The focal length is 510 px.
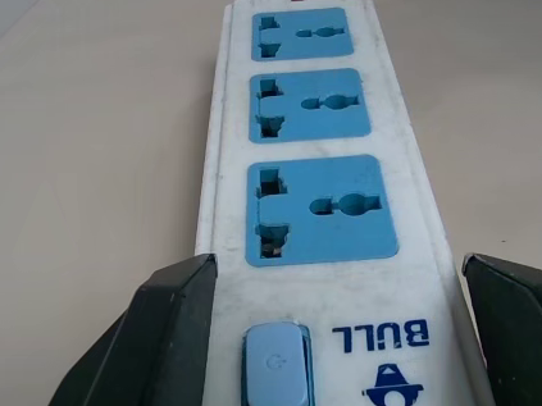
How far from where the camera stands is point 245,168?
12.1 cm

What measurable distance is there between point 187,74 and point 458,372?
154mm

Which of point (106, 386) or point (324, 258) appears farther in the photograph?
point (324, 258)

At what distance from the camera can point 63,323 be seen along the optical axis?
5.04 inches

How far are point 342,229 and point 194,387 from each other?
44 mm

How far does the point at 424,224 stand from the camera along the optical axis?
0.103 meters

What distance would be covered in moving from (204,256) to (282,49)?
8.2 cm

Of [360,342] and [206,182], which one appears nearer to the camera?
[360,342]

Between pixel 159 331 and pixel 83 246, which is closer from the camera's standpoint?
pixel 159 331

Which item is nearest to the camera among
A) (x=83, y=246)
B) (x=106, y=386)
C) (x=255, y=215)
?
(x=106, y=386)

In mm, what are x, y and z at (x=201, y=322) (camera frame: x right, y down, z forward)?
(-12, 21, 90)

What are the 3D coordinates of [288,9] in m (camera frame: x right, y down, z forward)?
(0.006, -0.064, 0.172)

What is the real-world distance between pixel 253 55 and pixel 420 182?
0.070 m

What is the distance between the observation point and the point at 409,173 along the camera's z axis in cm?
11.5

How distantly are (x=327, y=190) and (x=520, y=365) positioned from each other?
5.3cm

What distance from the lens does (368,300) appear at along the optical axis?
92 millimetres

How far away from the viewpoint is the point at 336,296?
0.306ft

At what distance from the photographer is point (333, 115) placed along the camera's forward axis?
0.131 m

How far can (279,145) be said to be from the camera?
0.126 meters

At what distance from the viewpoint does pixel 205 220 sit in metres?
0.111

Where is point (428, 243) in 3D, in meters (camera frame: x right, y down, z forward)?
(0.032, 0.008, 0.100)

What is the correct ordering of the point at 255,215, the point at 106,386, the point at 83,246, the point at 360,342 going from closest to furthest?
the point at 106,386 < the point at 360,342 < the point at 255,215 < the point at 83,246

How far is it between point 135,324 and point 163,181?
0.088 metres
